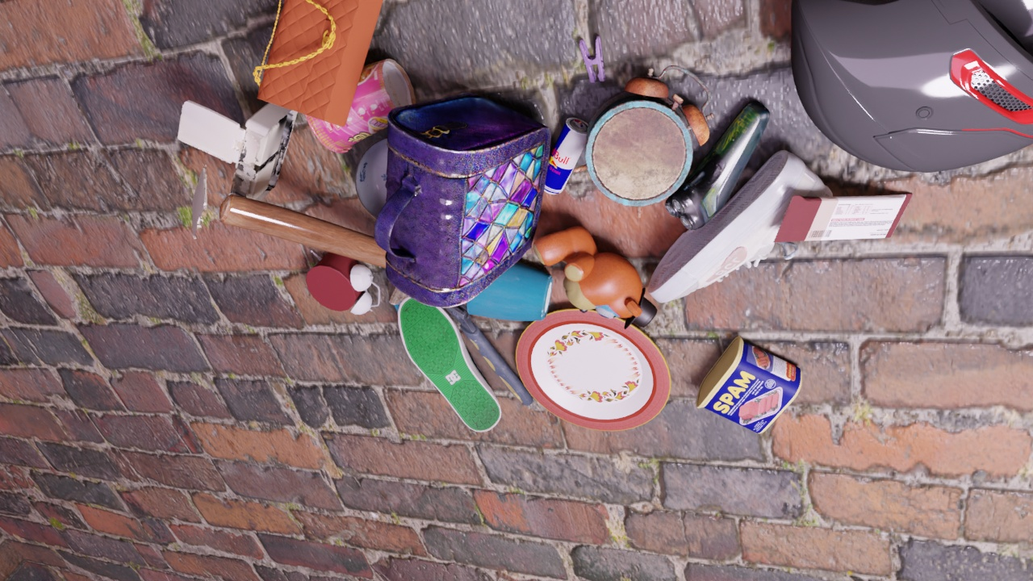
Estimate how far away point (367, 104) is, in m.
0.86
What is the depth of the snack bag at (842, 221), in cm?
78.4
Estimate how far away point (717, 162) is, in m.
0.78
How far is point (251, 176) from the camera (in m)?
0.90
